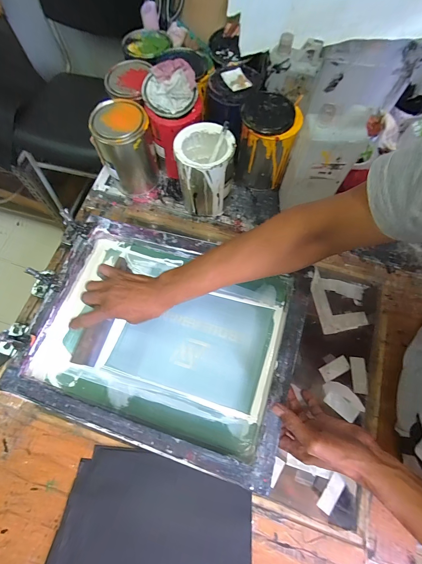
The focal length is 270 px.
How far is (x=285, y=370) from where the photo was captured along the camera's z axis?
1.356ft

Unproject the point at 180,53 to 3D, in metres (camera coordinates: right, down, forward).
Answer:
(-0.065, -0.468, 0.569)

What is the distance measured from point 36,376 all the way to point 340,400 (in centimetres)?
53.7

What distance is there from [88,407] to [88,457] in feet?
0.301

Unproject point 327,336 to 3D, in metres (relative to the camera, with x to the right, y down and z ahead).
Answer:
(0.222, 0.105, 0.514)

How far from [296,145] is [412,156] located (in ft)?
0.973

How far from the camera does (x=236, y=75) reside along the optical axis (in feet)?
1.771

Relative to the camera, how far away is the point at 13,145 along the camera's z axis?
820mm

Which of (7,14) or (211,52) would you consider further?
(7,14)

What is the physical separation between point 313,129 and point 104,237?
0.428 meters

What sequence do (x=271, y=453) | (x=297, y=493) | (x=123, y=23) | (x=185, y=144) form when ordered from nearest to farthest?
(x=271, y=453)
(x=297, y=493)
(x=185, y=144)
(x=123, y=23)

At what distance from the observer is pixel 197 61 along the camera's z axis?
0.575m

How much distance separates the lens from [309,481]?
1.404 feet

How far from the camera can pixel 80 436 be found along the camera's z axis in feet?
1.457

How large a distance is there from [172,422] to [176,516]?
0.139 meters

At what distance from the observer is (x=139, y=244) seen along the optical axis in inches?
21.78

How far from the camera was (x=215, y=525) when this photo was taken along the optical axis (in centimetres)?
40.1

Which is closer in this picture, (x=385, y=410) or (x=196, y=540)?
(x=196, y=540)

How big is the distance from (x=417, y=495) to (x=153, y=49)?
0.856 meters

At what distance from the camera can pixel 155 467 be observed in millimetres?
430

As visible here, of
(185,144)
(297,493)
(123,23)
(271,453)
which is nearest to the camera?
(271,453)

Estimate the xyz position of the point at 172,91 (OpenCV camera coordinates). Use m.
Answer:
(-0.071, -0.349, 0.506)
